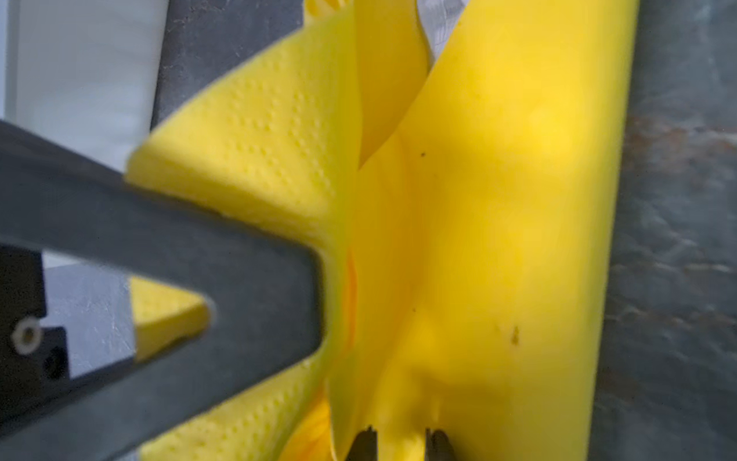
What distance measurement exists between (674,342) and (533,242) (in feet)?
0.109

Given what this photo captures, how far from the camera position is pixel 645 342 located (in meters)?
0.078

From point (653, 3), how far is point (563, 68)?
2.1 cm

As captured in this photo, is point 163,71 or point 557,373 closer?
point 557,373

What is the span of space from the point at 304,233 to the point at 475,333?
50 millimetres

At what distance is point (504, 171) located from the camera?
0.085 m

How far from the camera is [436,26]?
0.102 metres

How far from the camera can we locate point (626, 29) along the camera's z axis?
0.244 ft

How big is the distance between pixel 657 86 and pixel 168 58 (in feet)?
0.777

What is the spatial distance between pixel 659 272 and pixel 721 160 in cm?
2.3

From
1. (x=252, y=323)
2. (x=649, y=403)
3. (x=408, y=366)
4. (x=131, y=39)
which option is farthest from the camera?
(x=131, y=39)

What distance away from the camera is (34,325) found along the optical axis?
0.269 ft

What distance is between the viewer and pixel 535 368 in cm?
8.2

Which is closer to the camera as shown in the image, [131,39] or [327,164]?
[327,164]

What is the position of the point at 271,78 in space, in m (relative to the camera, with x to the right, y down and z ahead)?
(-0.014, -0.021, 0.059)

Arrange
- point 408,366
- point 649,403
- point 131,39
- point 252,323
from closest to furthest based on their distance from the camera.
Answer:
point 252,323 < point 649,403 < point 408,366 < point 131,39

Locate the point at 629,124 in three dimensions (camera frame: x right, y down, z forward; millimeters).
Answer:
(55, -21, 79)

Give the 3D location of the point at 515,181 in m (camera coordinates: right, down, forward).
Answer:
(0.033, -0.010, 0.084)

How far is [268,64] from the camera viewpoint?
0.059m

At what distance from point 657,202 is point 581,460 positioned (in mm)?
55

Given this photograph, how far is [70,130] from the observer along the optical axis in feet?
0.700

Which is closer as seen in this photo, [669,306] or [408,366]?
[669,306]

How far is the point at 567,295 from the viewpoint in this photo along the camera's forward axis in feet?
0.261
